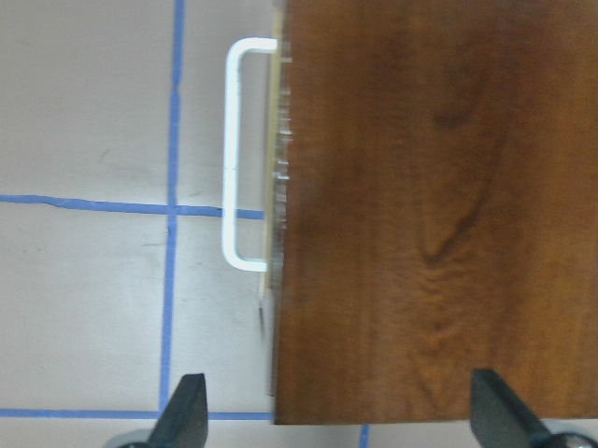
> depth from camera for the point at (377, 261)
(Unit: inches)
Close to 11.0 in.
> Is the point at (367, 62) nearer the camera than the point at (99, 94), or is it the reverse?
The point at (367, 62) is nearer the lens.
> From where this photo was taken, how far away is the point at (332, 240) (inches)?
Roughly 10.7 in.
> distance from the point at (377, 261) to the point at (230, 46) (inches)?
The distance is about 11.7 in.
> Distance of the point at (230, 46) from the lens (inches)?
The camera is 17.7 in from the point at (230, 46).
